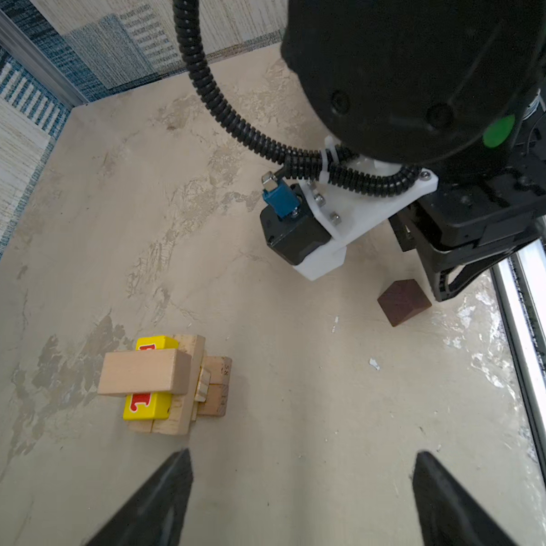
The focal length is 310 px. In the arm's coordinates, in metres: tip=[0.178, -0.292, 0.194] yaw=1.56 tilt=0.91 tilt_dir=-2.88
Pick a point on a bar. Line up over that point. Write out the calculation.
Bar: pixel (142, 376)
Spot straight below the gripper: (372, 414)
Offset right in the picture ≈ -0.158 m
Offset up in the picture ≈ 0.029 m
Picture right, in the arm's axes = (cos(yaw), sin(yaw)) = (cos(1.56), sin(1.56)) = (0.011, 1.000)
Picture up, in the arm's axes = (-sin(yaw), cos(yaw)) = (-1.000, 0.011)
Move = offset right * picture right + offset up * picture up = -0.158 * (0.011, 1.000) + 0.029 * (-1.000, 0.011) = (-0.031, -0.158) m
Target = tip + move = (0.178, -0.292) + (-0.031, -0.158) = (0.147, -0.450) m
Length of the move = sqrt((-0.031)^2 + (-0.158)^2) = 0.161 m
Lined up to begin with (within 0.02 m)? 0.161 >= 0.02, so no
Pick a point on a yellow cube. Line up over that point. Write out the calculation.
Yellow cube: pixel (147, 406)
Spot straight below the gripper: (372, 414)
Offset right in the picture ≈ -0.161 m
Offset up in the picture ≈ 0.009 m
Picture right, in the arm's axes = (cos(yaw), sin(yaw)) = (cos(1.56), sin(1.56)) = (0.011, 1.000)
Picture up, in the arm's axes = (-sin(yaw), cos(yaw)) = (-1.000, 0.011)
Move = offset right * picture right + offset up * picture up = -0.161 * (0.011, 1.000) + 0.009 * (-1.000, 0.011) = (-0.011, -0.161) m
Target = tip + move = (0.178, -0.292) + (-0.011, -0.161) = (0.167, -0.453) m
Length of the move = sqrt((-0.011)^2 + (-0.161)^2) = 0.161 m
Lined up to begin with (within 0.02 m)? 0.161 >= 0.02, so no
